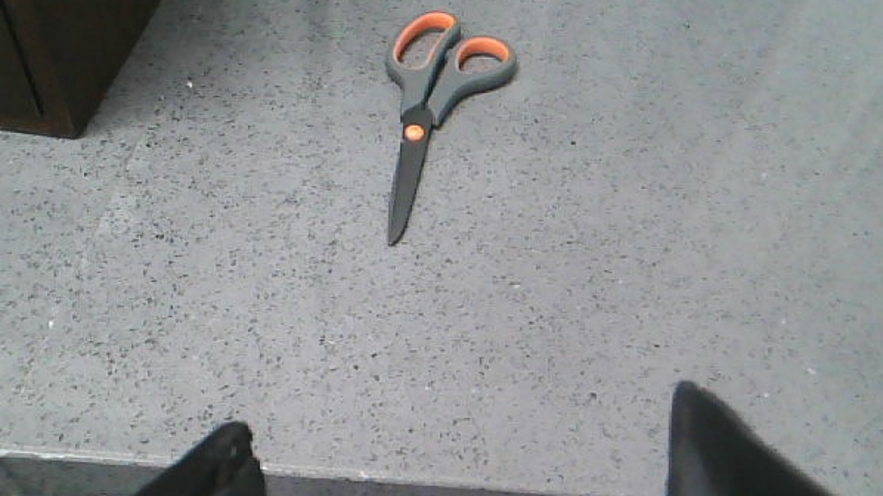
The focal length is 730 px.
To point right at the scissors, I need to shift 1.8 centimeters left and 2.2 centimeters up.
